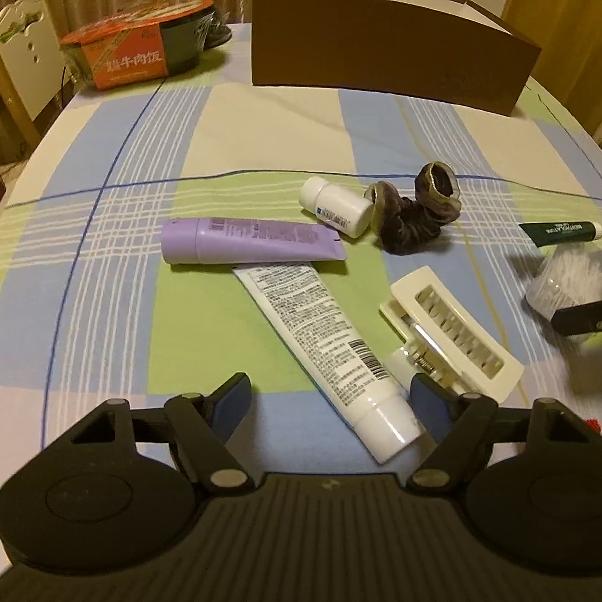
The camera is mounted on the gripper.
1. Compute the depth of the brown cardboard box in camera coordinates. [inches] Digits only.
12.0
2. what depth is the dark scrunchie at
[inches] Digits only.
8.5
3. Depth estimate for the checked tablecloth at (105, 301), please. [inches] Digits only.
7.3
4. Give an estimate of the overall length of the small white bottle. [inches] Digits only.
2.1
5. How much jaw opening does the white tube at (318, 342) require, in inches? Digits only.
1.3
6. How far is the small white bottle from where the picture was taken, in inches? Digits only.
8.6
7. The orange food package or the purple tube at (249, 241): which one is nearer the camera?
purple tube
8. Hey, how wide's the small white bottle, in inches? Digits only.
1.1
